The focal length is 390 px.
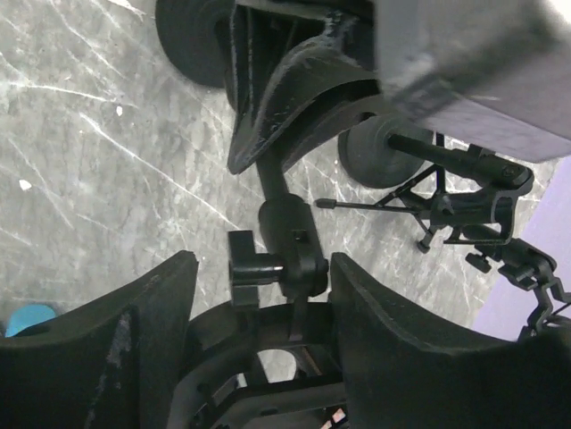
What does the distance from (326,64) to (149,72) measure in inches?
10.92

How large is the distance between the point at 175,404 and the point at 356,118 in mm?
120

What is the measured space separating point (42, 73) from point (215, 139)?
15.4cm

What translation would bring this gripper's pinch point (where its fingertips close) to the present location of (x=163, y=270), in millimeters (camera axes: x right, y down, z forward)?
(-28, 0, -29)

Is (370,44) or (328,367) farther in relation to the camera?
(328,367)

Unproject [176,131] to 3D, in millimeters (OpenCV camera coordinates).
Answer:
(-104, -78, 364)

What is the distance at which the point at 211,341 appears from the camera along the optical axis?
129 millimetres

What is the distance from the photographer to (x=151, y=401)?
0.327ft

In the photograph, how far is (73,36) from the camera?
30.9 centimetres

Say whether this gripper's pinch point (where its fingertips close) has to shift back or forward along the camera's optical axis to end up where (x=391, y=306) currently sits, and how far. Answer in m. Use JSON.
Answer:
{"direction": "back", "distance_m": 0.057}

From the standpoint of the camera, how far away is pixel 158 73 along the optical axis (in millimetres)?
340

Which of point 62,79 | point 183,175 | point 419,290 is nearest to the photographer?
point 62,79

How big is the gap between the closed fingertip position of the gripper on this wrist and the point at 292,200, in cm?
2.7

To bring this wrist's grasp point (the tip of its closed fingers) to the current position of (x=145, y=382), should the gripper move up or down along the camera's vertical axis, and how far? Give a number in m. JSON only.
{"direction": "down", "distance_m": 0.024}

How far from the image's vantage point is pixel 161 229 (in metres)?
0.393

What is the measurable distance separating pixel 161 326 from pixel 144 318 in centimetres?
1.3

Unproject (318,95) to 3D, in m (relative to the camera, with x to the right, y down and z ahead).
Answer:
(0.011, -0.042, 0.136)

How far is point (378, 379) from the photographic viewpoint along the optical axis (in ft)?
0.255

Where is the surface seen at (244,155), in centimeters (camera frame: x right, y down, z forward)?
(-2.0, -2.8, 18.5)

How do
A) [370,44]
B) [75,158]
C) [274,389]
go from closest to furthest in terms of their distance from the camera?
[370,44] < [274,389] < [75,158]

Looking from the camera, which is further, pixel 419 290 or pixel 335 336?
pixel 419 290

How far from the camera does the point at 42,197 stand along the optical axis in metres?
0.344

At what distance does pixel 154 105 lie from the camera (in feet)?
1.146

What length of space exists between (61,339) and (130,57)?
1.050ft

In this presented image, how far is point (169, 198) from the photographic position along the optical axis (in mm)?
384

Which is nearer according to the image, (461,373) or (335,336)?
(461,373)

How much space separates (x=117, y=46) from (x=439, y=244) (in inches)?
17.70
